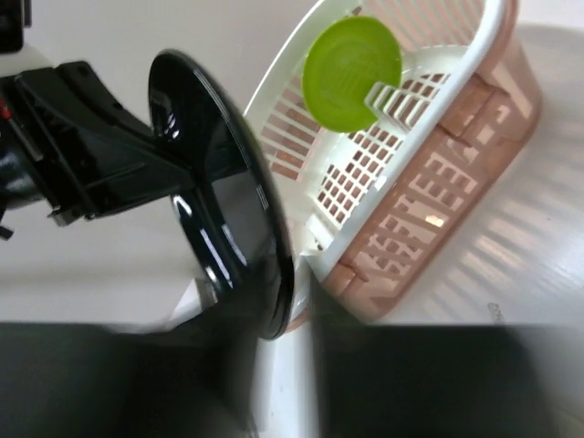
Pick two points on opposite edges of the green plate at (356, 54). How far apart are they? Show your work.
Actual size ≈ 14.7 cm
Opposite edges: (319, 122), (382, 24)
Size in pixels = √((382 − 319)² + (122 − 24)²) = 117 px
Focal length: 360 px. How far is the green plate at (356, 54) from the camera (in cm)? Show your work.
Distance from the camera = focal length × actual size ÷ size in pixels = 360 × 14.7 ÷ 117 = 45.2 cm
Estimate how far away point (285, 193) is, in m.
0.582
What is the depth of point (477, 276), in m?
0.368
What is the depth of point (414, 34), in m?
0.458
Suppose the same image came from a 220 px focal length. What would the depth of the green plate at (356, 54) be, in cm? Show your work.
Distance from the camera = focal length × actual size ÷ size in pixels = 220 × 14.7 ÷ 117 = 27.6 cm
